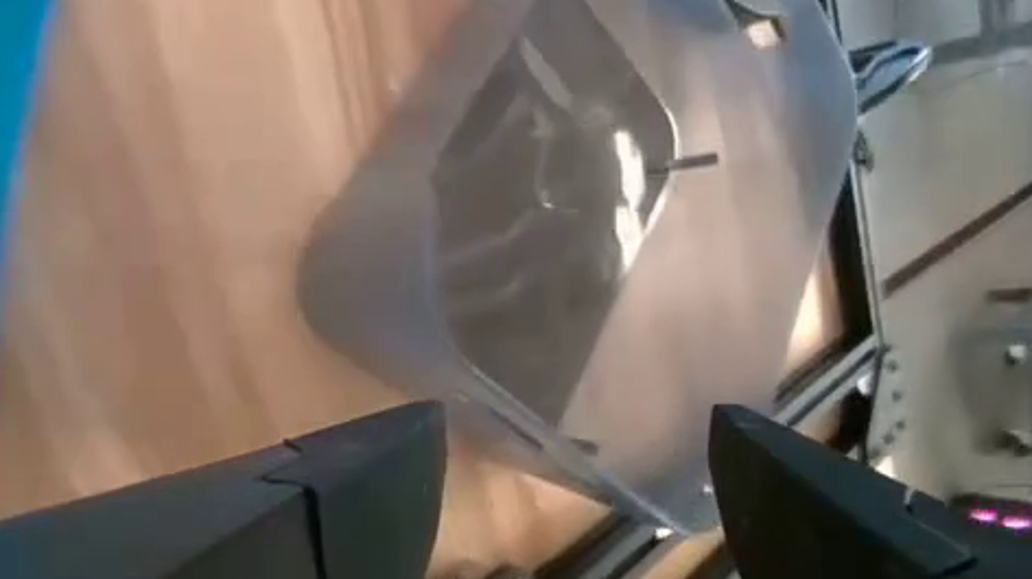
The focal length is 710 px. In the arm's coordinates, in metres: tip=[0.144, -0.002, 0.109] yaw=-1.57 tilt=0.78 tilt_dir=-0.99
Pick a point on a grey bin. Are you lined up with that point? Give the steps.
Grey bin: at (571, 221)
Where the gripper would land if lowered vertically: (276, 386)
Error right in the image ≈ 0.120 m
Error up in the image ≈ 0.061 m
Image right, in the arm's axes = (cos(yaw), sin(yaw)) = (cos(-1.57), sin(-1.57)) = (0.001, -1.000)
Image up, in the arm's axes = (-sin(yaw), cos(yaw)) = (1.000, 0.001)
Move = error right * image right + error up * image up = 0.120 * (0.001, -1.000) + 0.061 * (1.000, 0.001) = (0.061, -0.120) m
New position = tip + move = (0.144, -0.002) + (0.061, -0.120) = (0.205, -0.122) m
Length of the move = sqrt(0.061^2 + (-0.120)^2) = 0.135 m
Lined up (within 0.02 m)? 0.135 >= 0.02, so no
